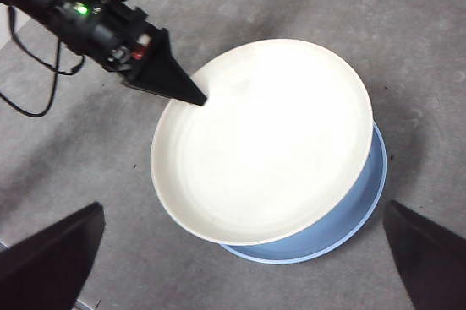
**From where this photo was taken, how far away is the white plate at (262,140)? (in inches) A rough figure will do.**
I'd estimate 14 inches.

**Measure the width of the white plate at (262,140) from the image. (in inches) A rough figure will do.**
I'd say 8 inches.

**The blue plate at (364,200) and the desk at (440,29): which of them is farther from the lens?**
The desk is further away.

